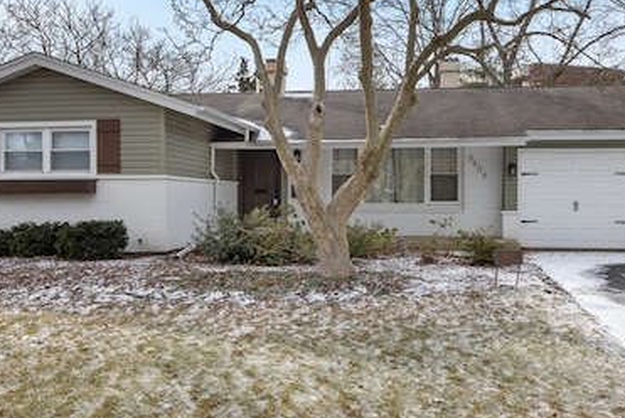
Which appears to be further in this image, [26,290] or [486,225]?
[486,225]

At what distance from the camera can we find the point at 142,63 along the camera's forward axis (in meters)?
26.3

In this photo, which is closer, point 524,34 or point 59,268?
point 524,34

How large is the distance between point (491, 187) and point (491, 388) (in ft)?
28.8

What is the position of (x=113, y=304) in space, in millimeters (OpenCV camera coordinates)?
(-2162, 1039, 6487)

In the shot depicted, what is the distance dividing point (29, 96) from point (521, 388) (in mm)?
10607

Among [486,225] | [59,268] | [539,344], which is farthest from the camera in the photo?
[486,225]

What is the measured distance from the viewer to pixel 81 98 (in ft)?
36.7

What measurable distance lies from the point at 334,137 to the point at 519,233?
4.24 metres

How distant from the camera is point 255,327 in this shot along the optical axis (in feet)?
17.9

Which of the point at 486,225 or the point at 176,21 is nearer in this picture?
the point at 176,21

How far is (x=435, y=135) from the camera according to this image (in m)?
11.6

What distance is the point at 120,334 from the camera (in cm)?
521

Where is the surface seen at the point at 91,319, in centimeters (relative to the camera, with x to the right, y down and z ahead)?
(-214, 107, 579)

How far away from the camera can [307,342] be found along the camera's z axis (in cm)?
494

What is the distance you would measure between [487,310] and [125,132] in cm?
770

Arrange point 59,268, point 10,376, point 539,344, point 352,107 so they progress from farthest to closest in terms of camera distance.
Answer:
1. point 352,107
2. point 59,268
3. point 539,344
4. point 10,376

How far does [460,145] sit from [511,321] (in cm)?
631

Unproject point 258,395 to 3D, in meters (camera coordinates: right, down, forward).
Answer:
(-0.33, 1.17, 3.68)

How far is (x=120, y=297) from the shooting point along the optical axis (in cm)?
683

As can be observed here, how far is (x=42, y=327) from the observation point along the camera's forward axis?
5.44 meters

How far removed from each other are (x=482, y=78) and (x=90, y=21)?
1693cm

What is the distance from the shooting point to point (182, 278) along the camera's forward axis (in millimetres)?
7847
